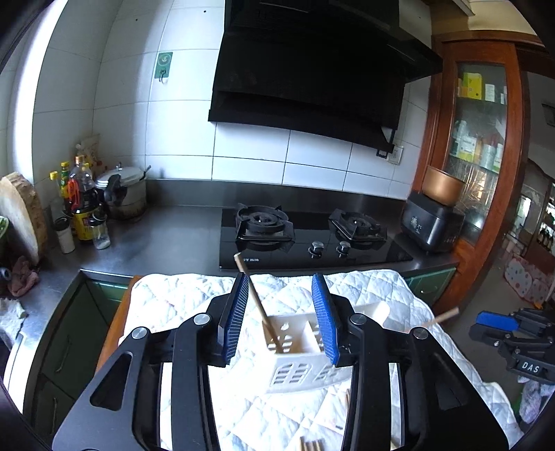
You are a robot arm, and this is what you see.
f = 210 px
1. the surface at (437, 125) or the surface at (247, 104) nearer to camera
Use a full sentence.
When the surface at (437, 125) and the surface at (247, 104) are compared by distance to the camera, the closer is the surface at (247, 104).
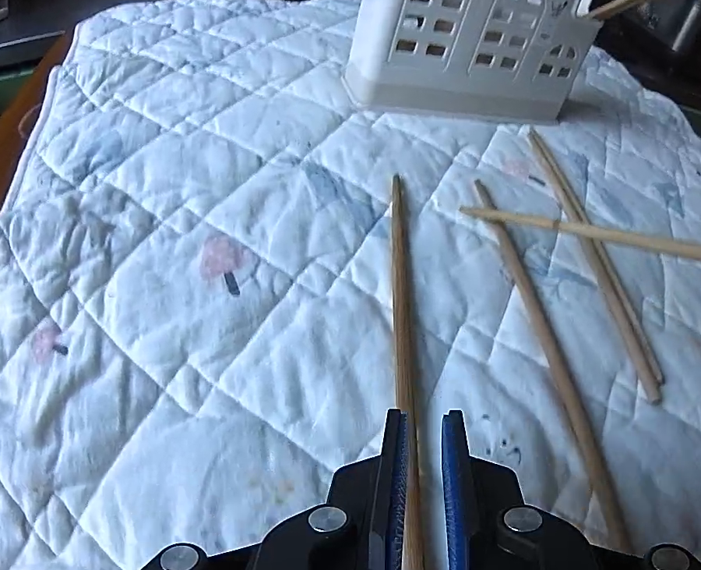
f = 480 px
2. the surface at (348, 495) or the surface at (263, 217) nearer to camera
Use a full sentence.
When the surface at (348, 495) and the surface at (263, 217) are compared by distance to the camera, the closer is the surface at (348, 495).
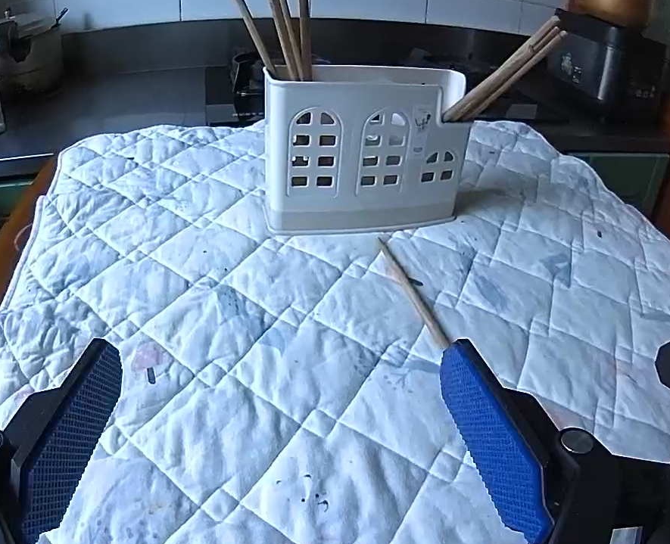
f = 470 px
3. the surface at (624, 231) or the surface at (584, 449) nearer to camera
Use a full sentence.
When the surface at (624, 231) and the surface at (584, 449) are compared by distance to the camera, the closer is the surface at (584, 449).
